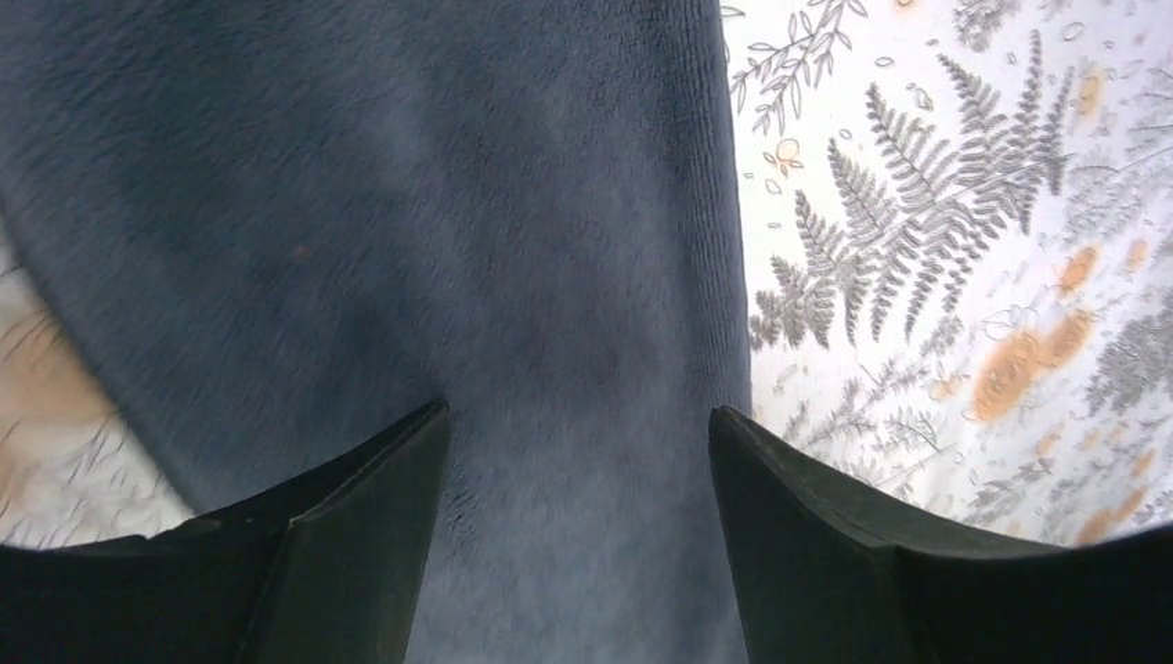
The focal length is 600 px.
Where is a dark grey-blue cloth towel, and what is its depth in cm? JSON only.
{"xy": [372, 206], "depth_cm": 13.3}
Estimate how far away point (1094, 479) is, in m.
0.383
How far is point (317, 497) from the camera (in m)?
0.087
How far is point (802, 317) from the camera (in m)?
0.205
